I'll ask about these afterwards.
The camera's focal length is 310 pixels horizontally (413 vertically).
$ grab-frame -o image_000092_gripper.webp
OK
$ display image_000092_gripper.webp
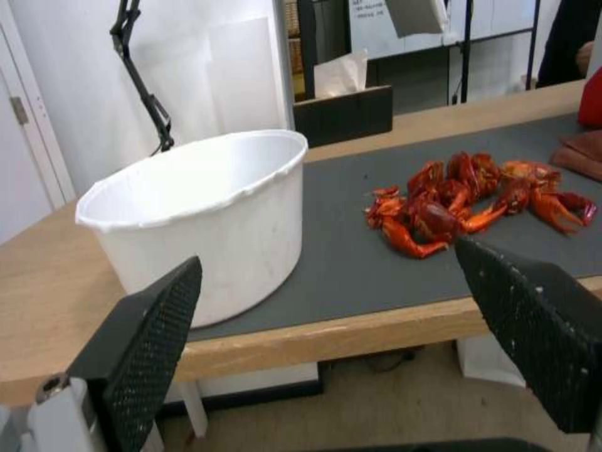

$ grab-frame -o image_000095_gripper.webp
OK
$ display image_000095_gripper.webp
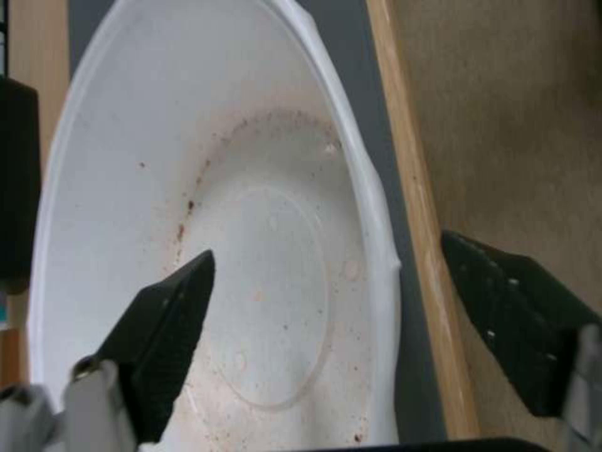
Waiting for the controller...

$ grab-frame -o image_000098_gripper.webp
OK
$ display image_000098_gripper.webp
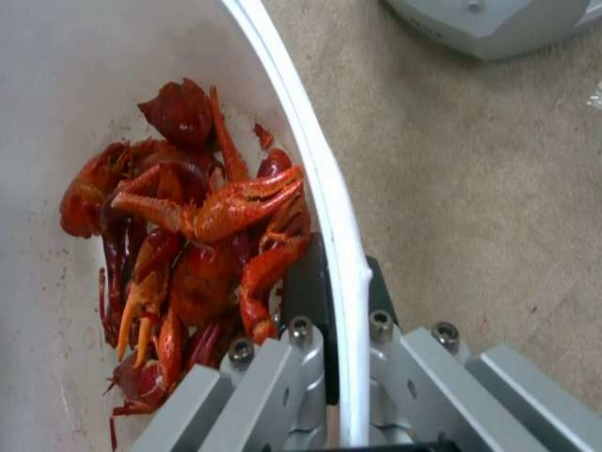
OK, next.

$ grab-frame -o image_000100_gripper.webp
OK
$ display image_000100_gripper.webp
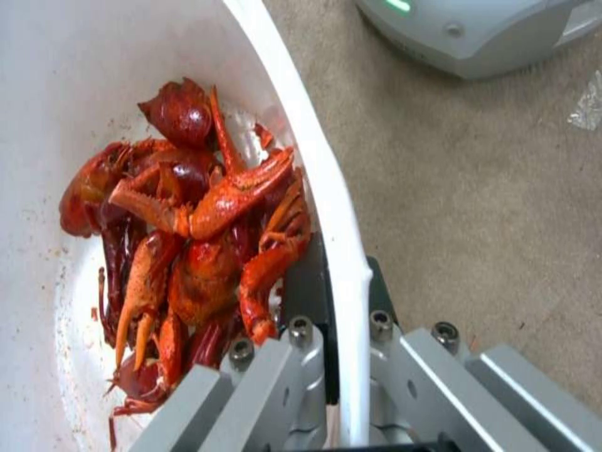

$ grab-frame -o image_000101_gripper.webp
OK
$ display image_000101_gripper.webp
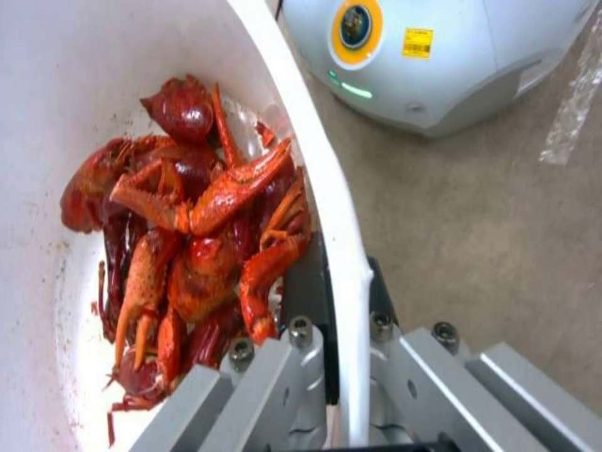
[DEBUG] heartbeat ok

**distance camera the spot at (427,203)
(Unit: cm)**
65.7 cm.

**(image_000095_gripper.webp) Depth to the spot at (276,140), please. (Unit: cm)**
22.4 cm.

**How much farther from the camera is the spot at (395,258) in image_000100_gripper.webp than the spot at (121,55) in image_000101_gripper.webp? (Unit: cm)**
49.5 cm.

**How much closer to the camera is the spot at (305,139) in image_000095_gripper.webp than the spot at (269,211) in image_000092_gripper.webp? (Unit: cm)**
6.5 cm.

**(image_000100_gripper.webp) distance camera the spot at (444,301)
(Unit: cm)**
64.8 cm.

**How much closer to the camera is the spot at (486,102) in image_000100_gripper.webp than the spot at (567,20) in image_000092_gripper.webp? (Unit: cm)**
81.1 cm.

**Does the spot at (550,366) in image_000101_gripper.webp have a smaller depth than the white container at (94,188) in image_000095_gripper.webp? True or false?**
False.

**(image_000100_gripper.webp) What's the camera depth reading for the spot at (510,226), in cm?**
60.2 cm.

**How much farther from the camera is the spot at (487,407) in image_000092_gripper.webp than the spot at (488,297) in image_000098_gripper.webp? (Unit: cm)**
38.5 cm.

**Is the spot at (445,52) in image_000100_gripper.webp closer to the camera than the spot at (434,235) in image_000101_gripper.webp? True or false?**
True.

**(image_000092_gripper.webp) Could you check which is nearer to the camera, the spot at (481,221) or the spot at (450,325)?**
The spot at (450,325).

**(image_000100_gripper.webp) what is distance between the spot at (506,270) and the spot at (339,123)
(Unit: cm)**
41.5 cm.

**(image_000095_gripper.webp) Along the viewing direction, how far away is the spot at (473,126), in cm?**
79.5 cm.

